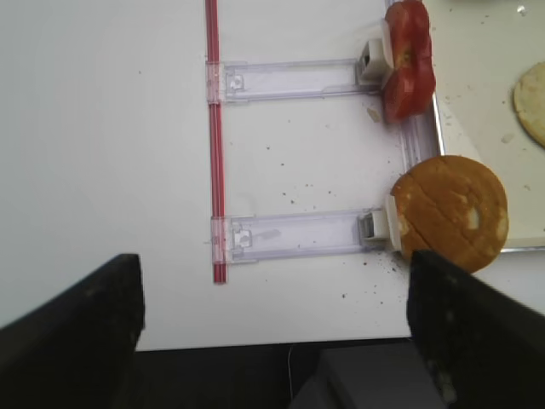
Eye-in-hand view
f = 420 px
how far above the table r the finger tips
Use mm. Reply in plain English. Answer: The drop is 222 mm.
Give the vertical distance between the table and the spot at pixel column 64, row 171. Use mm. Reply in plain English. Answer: Its height is 0 mm.
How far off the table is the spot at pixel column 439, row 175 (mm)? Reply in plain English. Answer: It's 50 mm up.
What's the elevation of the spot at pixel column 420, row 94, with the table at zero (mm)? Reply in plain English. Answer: It's 56 mm up.
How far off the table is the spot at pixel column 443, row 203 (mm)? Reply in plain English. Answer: Its height is 52 mm.
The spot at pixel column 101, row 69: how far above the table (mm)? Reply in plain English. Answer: Its height is 0 mm.
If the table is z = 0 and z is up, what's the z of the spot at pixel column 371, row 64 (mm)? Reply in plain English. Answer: Its height is 37 mm.
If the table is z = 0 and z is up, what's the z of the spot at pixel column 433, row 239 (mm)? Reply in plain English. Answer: Its height is 46 mm.
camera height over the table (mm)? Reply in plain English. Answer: It's 346 mm up.
